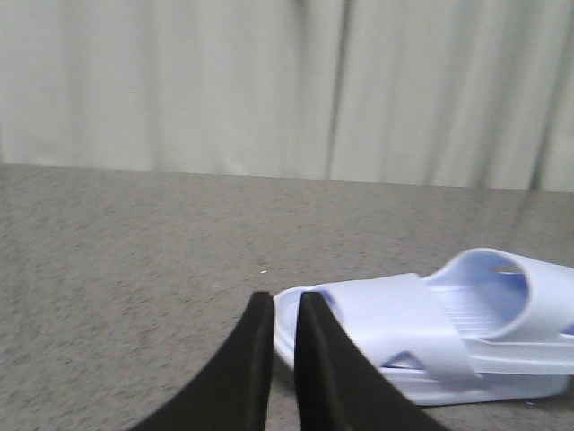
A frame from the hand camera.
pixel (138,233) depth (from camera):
45 cm
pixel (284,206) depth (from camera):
57 cm
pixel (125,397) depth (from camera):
28 cm
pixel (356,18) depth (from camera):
60 cm
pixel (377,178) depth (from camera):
71 cm
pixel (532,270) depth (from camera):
30 cm
